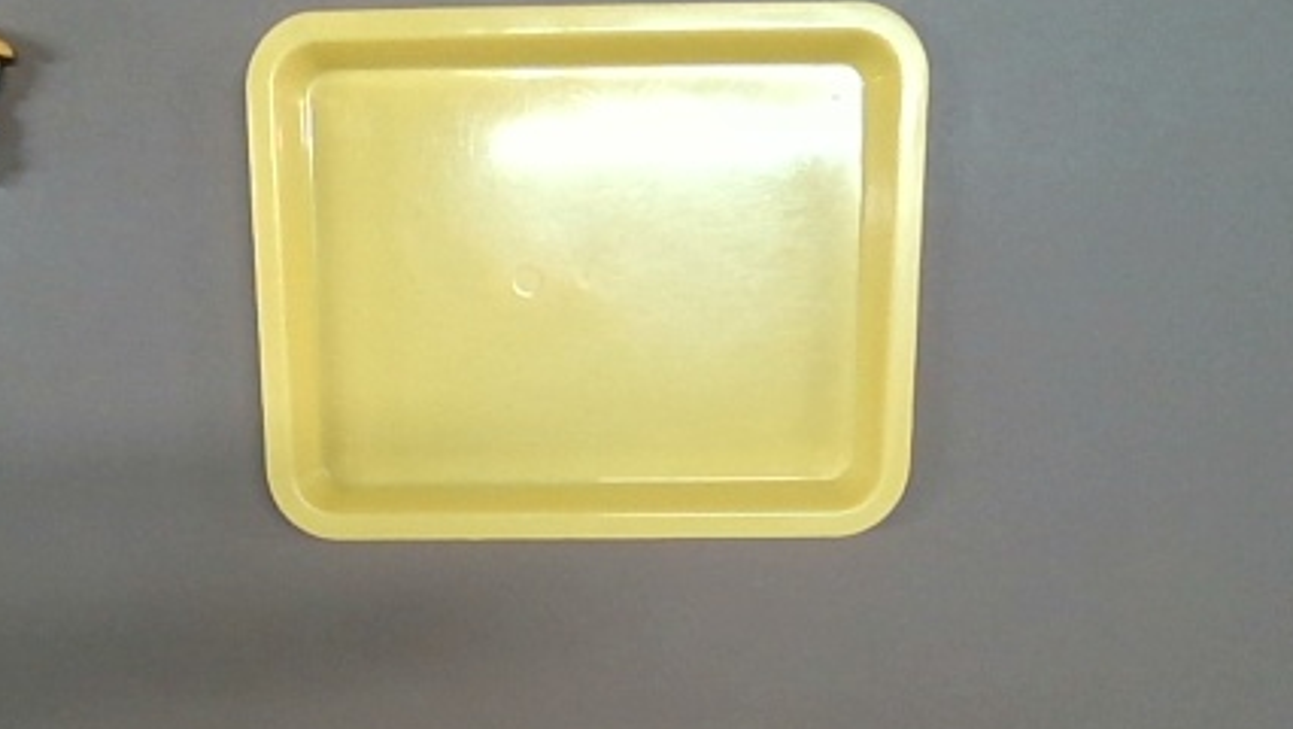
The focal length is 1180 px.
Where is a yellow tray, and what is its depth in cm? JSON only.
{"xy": [587, 268], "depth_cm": 61.5}
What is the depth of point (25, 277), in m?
0.629
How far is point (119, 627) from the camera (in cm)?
66.4
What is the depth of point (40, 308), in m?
0.632
